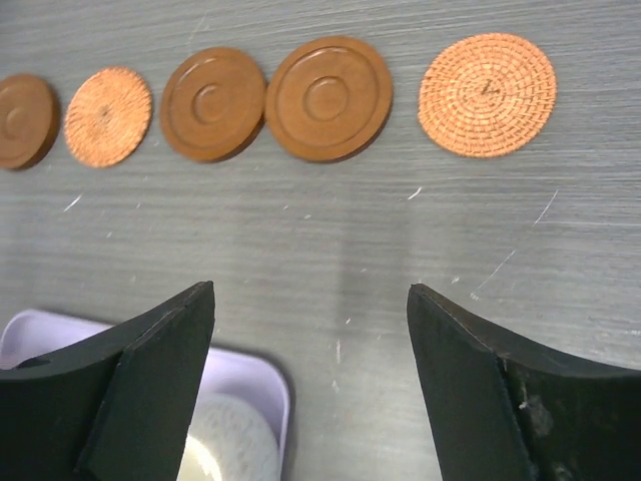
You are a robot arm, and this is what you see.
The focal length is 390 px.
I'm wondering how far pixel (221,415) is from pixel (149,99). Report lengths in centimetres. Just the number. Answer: 30.3
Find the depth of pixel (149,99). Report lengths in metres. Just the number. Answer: 0.387
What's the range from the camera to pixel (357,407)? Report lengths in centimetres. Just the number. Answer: 29.7
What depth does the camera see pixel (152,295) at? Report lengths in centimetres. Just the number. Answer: 36.1
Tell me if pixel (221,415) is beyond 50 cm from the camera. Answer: no
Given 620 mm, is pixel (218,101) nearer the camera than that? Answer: yes
